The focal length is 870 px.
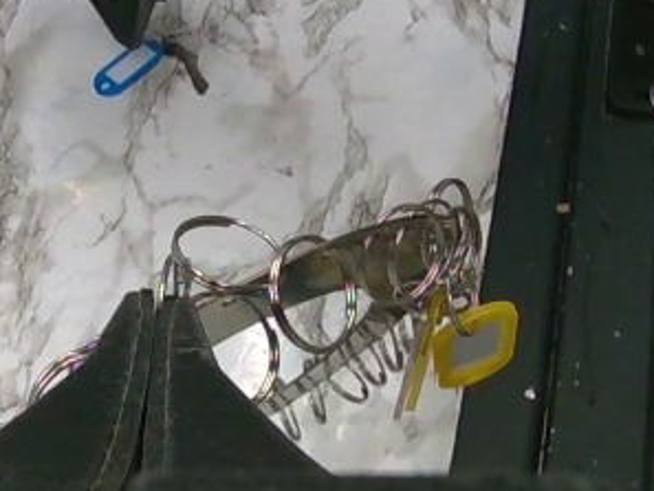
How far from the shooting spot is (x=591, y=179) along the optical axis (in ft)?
1.528

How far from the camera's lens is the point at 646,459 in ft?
1.309

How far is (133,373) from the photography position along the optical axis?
105 millimetres

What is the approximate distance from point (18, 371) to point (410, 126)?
245 mm

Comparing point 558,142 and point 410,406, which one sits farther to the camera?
point 558,142

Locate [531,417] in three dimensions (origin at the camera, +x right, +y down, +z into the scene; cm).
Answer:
(9.1, 7.7, 41.0)

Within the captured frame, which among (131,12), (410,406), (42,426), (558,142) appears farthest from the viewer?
(558,142)

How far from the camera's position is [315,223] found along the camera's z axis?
454 millimetres

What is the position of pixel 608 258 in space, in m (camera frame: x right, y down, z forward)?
(0.135, 0.006, 0.445)

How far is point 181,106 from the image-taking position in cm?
49.1

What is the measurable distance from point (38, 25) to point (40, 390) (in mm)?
243

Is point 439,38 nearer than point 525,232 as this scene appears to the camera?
No

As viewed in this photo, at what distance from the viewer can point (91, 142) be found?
0.481 meters

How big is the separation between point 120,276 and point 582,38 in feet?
0.964

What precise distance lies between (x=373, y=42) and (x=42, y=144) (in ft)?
0.662

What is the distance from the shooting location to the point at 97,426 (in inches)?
3.44

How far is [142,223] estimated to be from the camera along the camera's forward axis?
0.456 meters
